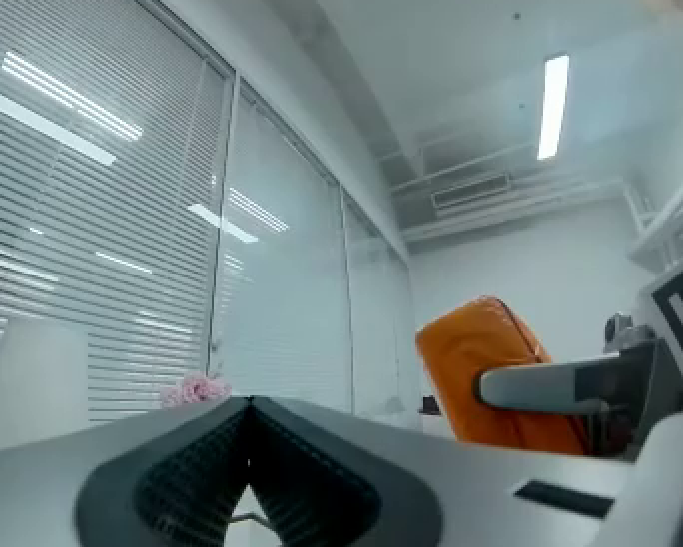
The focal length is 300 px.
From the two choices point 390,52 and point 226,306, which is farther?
point 390,52

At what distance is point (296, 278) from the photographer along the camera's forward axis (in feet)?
4.263

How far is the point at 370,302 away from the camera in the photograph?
7.214 ft

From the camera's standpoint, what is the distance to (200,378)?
1.753 ft

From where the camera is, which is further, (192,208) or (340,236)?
(340,236)

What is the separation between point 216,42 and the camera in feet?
3.226

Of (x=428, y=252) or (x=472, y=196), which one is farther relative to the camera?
(x=428, y=252)

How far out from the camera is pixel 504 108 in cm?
274.3

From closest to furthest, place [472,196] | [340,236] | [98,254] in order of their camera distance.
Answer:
1. [98,254]
2. [340,236]
3. [472,196]

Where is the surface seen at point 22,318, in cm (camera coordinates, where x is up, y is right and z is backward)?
(-9.8, -57.6, -35.5)

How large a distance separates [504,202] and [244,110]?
133.73 inches

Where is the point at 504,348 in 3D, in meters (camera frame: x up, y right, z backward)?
(-0.051, 0.113, -0.206)

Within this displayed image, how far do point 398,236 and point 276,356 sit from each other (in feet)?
9.477

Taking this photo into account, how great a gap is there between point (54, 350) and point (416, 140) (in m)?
3.419

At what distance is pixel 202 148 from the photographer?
89.3 cm

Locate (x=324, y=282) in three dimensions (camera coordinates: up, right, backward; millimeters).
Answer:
(-46, -84, -1551)

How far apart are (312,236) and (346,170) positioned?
0.992 m

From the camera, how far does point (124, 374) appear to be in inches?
21.31

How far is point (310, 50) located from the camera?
2086 mm

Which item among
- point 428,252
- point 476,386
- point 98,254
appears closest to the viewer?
point 476,386

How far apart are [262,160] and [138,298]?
84.8 cm

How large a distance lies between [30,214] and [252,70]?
1271mm

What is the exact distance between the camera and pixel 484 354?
8.20 inches
